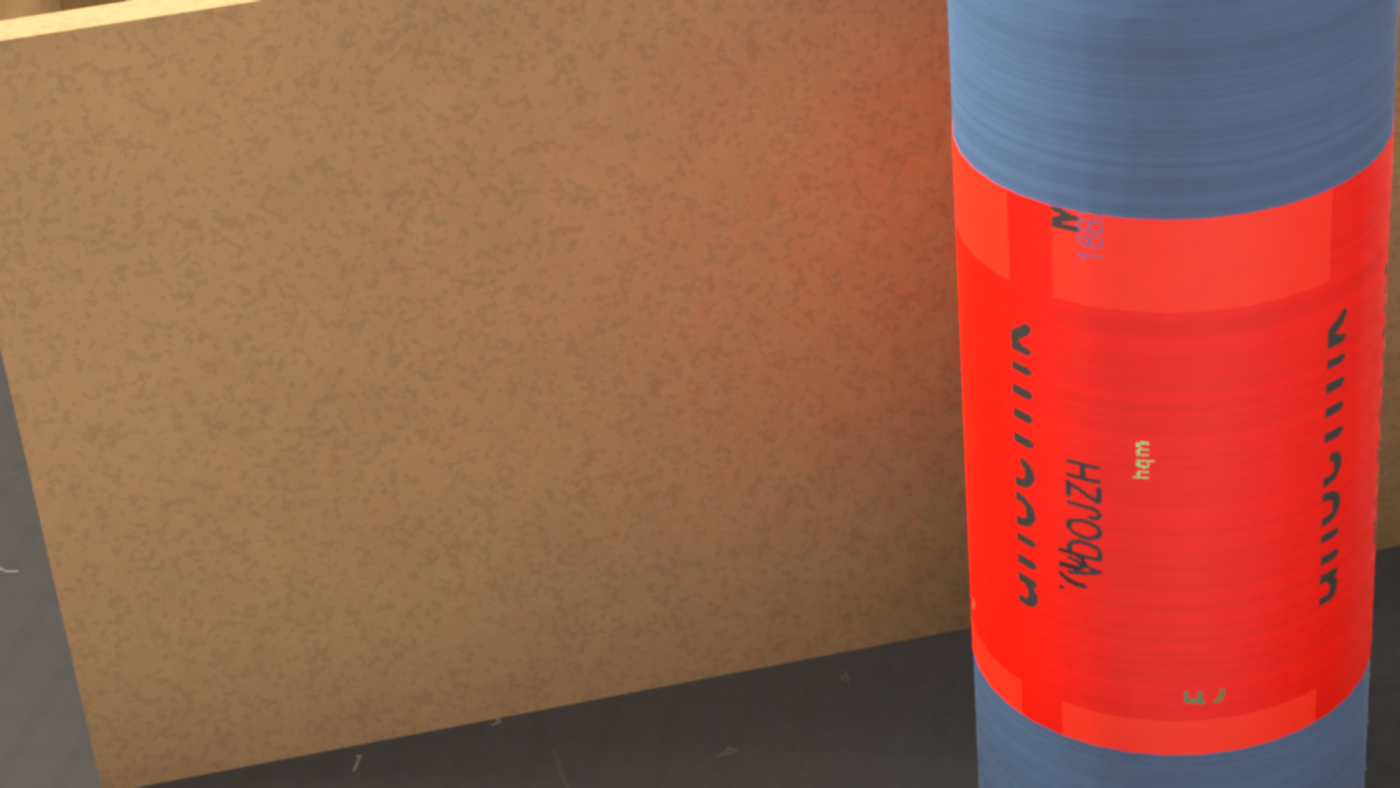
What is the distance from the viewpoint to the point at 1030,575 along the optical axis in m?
0.537

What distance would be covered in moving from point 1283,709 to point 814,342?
0.125 m

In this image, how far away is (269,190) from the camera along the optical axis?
0.564 metres

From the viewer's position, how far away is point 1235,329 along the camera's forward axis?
49.7 cm

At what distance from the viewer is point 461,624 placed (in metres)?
0.621

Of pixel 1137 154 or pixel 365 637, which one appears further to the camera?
pixel 365 637

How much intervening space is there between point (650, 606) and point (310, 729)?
0.076m

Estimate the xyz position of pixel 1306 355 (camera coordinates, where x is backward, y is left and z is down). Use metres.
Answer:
(-0.504, -0.103, -0.007)

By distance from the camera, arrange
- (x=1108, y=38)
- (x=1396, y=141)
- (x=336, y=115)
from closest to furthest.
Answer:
(x=1108, y=38), (x=336, y=115), (x=1396, y=141)

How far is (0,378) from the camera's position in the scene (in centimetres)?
78.0

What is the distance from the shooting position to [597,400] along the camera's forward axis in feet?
1.974

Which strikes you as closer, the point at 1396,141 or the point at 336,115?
the point at 336,115

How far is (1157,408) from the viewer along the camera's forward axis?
0.505 m

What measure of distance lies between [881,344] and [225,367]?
13.3 cm

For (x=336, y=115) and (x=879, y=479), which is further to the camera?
(x=879, y=479)

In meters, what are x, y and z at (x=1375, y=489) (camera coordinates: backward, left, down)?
(-0.541, -0.123, 0.017)

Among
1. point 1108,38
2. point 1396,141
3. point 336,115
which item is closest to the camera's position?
point 1108,38

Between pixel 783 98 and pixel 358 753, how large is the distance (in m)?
0.168

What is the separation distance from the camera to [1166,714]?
21.15 inches

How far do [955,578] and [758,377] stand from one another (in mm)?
71

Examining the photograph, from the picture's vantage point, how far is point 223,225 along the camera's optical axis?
22.26 inches

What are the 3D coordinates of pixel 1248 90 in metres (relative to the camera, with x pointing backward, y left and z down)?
(-0.475, -0.088, -0.048)

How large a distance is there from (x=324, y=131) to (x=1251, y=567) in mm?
190
